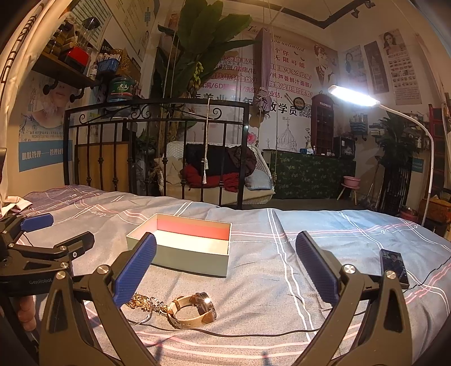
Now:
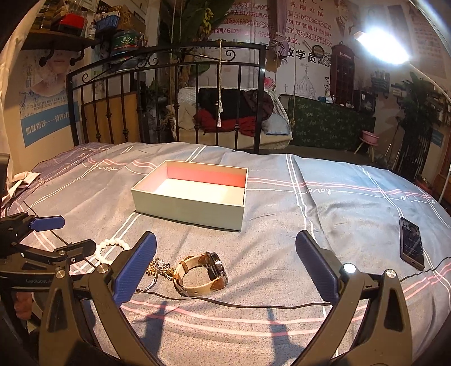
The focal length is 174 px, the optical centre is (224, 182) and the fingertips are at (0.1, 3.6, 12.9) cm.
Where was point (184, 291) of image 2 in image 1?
[178, 323]
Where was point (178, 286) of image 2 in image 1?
[172, 319]
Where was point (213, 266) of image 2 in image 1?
[202, 304]
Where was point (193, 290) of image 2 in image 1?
[186, 323]
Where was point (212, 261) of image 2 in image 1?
[202, 300]
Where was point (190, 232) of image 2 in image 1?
[180, 277]
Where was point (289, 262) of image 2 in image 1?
[271, 299]
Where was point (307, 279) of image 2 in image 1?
[289, 313]
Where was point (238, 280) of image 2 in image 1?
[226, 315]
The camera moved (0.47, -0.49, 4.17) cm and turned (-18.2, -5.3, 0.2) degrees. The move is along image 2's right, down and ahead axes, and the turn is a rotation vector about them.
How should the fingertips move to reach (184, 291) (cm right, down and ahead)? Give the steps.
Same point in image 1: (178, 323)
Lens distortion: too large to triangulate
Depth ≈ 15.5 cm
Right of the camera ≈ -4.3 cm
Down from the camera ≈ 11.6 cm
From the fingertips = (right, down, depth) - fingertips = (-4.3, 11.6, 15.5) - (0.1, 3.6, 12.9) = (-4.4, 8.0, 2.6) cm
Is that point where the fingertips would close? no
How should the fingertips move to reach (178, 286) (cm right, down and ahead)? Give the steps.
Same point in image 1: (172, 319)
Lens distortion: too large to triangulate
Depth ≈ 15.8 cm
Right of the camera ≈ -5.0 cm
Down from the camera ≈ 11.2 cm
From the fingertips = (right, down, depth) - fingertips = (-5.0, 11.2, 15.8) - (0.1, 3.6, 12.9) = (-5.1, 7.6, 2.9) cm
Is that point where the fingertips would close? no
